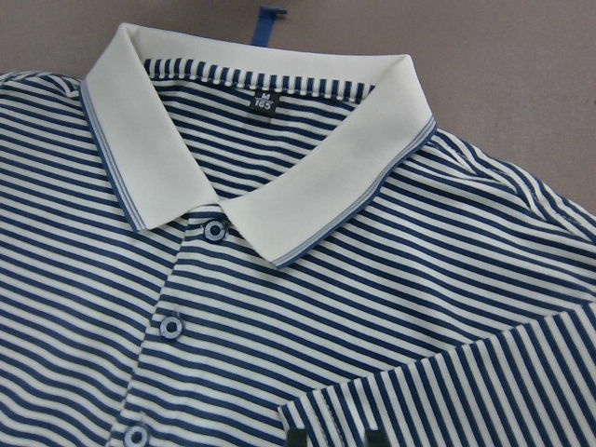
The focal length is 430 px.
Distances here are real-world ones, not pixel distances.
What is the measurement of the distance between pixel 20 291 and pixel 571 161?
11.19 inches

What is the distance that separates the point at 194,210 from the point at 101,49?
12.3 cm

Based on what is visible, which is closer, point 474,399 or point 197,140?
point 474,399

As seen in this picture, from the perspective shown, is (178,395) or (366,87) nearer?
(178,395)

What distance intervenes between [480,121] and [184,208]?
0.160 m

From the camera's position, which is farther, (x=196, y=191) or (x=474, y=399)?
(x=196, y=191)

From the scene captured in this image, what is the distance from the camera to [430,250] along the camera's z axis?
0.209 metres

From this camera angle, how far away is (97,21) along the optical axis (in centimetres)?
26.1

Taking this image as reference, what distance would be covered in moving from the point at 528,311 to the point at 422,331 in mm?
50

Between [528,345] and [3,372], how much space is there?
241 mm

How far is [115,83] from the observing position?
0.231 m

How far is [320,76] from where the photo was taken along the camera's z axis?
0.235 meters

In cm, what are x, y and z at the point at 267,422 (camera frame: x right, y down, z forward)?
(-1.4, 8.9, 19.1)

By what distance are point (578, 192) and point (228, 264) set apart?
177mm

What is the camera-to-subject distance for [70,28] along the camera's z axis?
0.855 ft

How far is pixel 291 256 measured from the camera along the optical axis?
0.668 feet

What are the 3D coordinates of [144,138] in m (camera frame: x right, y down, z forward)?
(-0.082, -0.045, 0.229)

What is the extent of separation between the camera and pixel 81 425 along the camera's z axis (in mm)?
194

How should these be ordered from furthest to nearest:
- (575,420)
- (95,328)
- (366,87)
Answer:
1. (366,87)
2. (95,328)
3. (575,420)

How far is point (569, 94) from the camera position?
0.228 meters

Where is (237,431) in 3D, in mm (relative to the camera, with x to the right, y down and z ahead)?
(-27, 92, 190)

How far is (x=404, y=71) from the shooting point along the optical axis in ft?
0.748

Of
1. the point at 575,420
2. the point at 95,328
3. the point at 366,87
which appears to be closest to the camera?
the point at 575,420
